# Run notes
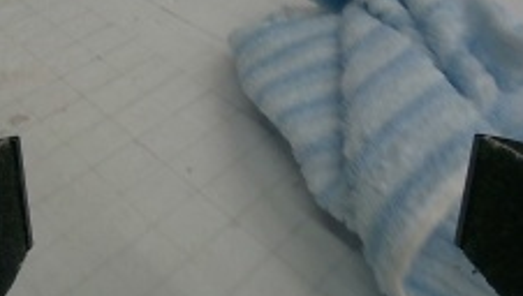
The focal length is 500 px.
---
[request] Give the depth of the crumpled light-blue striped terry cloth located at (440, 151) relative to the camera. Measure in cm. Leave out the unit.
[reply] 16.5
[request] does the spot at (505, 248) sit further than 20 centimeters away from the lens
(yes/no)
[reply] No
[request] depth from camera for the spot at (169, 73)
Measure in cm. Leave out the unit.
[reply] 24.9
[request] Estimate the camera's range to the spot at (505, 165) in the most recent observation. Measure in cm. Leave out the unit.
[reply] 9.2
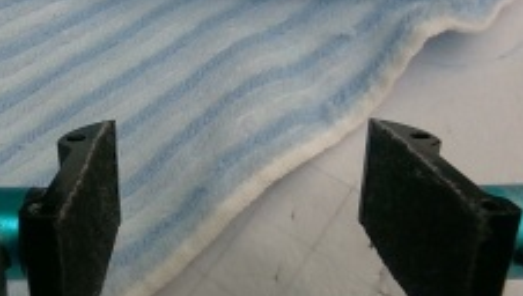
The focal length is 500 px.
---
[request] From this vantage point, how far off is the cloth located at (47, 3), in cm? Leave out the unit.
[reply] 19.7
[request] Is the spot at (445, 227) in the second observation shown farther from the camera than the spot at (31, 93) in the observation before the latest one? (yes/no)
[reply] No
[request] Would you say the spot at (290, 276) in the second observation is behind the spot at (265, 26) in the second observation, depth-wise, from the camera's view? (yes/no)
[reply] No
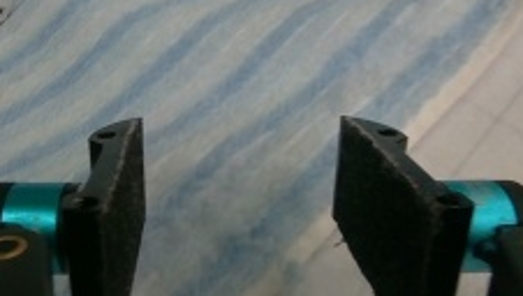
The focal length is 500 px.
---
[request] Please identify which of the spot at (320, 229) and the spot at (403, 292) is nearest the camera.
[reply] spot at (403, 292)
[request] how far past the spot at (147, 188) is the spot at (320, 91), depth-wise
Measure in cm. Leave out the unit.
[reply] 2.2
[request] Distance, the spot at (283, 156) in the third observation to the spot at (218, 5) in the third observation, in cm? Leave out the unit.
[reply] 5.9
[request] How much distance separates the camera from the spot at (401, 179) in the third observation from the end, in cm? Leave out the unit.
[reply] 16.2
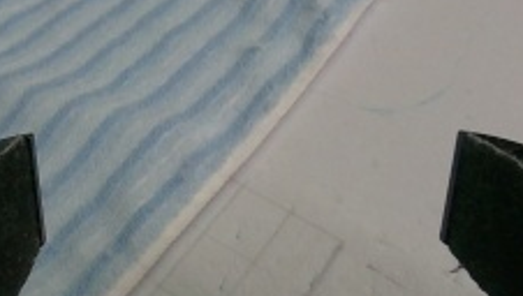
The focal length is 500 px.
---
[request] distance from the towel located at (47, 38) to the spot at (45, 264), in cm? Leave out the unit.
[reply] 12.2
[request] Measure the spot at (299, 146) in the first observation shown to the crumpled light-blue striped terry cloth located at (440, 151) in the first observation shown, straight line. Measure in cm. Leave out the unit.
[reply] 4.8
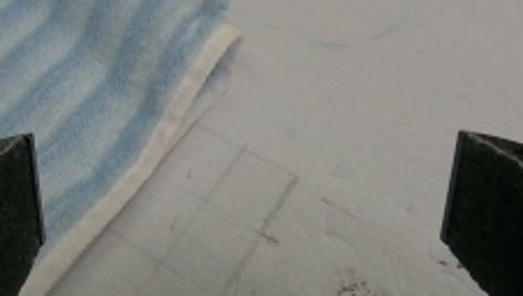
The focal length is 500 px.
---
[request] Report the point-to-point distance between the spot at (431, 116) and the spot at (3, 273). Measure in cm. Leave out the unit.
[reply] 15.3
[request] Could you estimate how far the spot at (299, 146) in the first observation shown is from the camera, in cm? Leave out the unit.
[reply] 18.9
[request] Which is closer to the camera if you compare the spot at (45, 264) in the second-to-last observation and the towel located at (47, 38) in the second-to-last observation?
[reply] spot at (45, 264) in the second-to-last observation
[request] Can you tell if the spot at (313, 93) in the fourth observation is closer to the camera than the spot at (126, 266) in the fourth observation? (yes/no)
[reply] No
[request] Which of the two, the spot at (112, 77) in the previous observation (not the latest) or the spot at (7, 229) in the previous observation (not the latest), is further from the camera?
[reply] spot at (112, 77) in the previous observation (not the latest)
